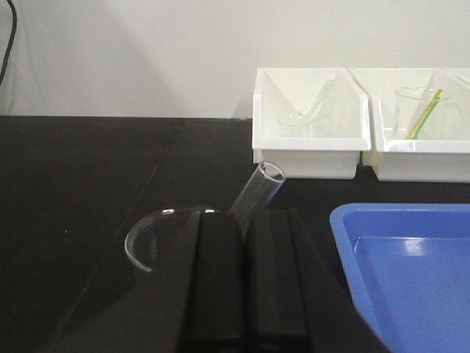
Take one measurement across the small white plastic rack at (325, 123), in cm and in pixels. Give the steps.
True size ≈ 15.2 cm
Opposite edges: (252, 123), (369, 123)
Apparent size = 369 - 252 = 117 px
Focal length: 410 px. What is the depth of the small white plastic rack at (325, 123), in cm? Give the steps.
Distance from the camera = focal length * true size / apparent size = 410 * 15.2 / 117 = 53.3 cm
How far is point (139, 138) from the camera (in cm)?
72.4
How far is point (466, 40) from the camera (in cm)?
74.0
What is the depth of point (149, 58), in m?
0.793
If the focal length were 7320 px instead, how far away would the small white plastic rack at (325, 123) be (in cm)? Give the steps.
Distance from the camera = focal length * true size / apparent size = 7320 * 15.2 / 117 = 951.0 cm
